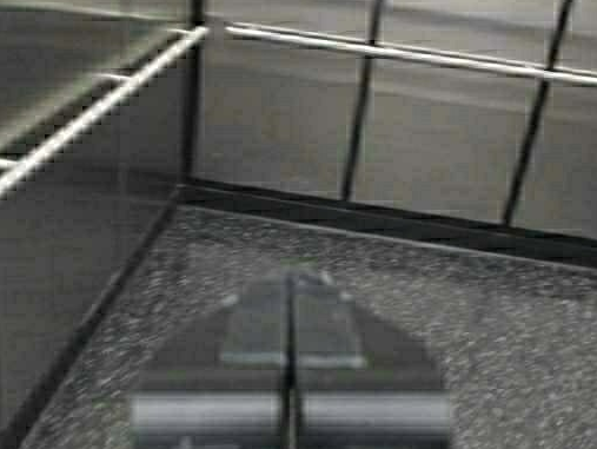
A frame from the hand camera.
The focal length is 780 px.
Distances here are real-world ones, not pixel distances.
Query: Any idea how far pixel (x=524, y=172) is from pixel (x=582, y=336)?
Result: Pixel (x=582, y=336) lies at a distance from pixel (x=524, y=172) of about 0.52m.
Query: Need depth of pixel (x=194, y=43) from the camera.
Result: Pixel (x=194, y=43) lies at roughly 2.06m from the camera.
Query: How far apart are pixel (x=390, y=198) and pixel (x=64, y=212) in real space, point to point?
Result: The estimated distance from pixel (x=64, y=212) to pixel (x=390, y=198) is 1.18m.
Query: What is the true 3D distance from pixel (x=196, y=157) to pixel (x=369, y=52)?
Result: A straight line from pixel (x=196, y=157) to pixel (x=369, y=52) would be 0.62m long.
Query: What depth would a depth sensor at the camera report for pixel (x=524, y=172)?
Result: The z-distance from the camera to pixel (x=524, y=172) is 2.30m.
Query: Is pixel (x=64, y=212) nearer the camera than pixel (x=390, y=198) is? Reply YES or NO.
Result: YES
